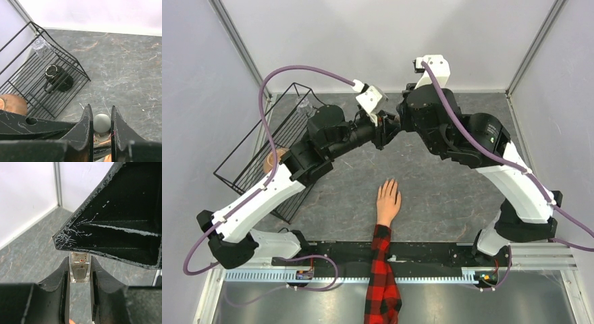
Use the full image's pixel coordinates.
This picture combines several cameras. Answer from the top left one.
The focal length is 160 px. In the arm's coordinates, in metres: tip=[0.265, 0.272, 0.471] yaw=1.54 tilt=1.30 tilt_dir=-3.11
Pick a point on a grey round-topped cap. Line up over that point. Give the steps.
Grey round-topped cap: at (101, 122)
Where the gripper would land: (132, 148)
Offset right in the picture ≈ 0.001 m
Offset up in the picture ≈ -0.013 m (measured parallel to the ground, though from here the point appears above the landing spot)
Picture right, in the arm's axes = (cos(yaw), sin(yaw)) = (cos(1.54), sin(1.54)) = (0.031, 1.000)
Picture up, in the arm's axes = (-sin(yaw), cos(yaw)) = (-1.000, 0.031)
Move = offset right * picture right + offset up * picture up = 0.001 * (0.031, 1.000) + (-0.013) * (-1.000, 0.031) = (0.013, 0.001) m
Target = tip + move = (0.265, 0.272) + (0.013, 0.001) = (0.278, 0.273) m
Length of the move = sqrt(0.013^2 + 0.001^2) = 0.013 m
Already lined up (within 0.02 m)? 0.013 < 0.02, so yes
